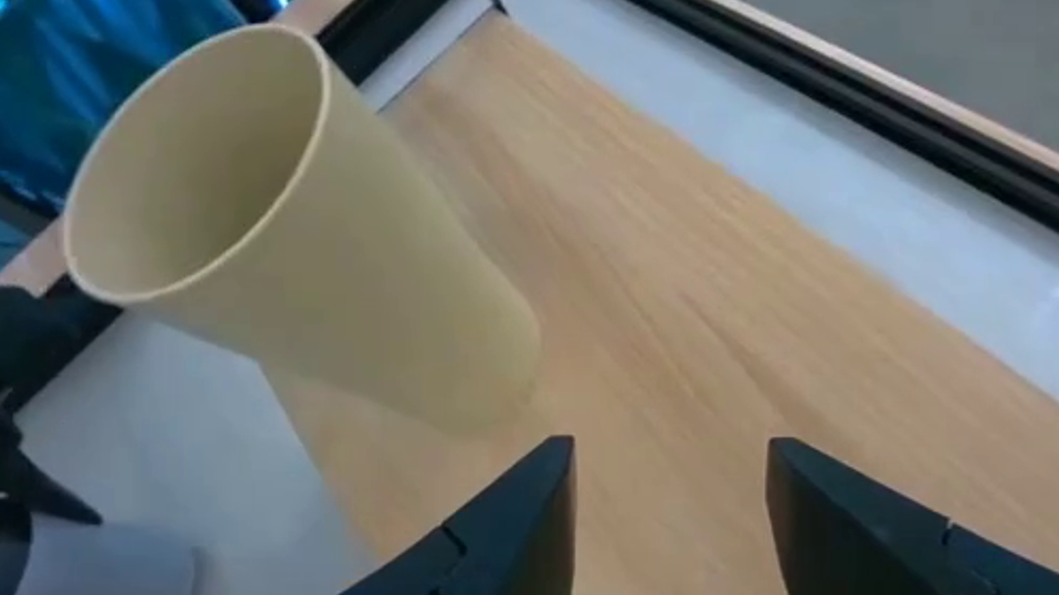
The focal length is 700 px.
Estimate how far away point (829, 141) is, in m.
0.436
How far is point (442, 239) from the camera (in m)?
0.194
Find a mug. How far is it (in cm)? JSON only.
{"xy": [265, 229], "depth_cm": 13.9}
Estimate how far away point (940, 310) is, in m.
0.371
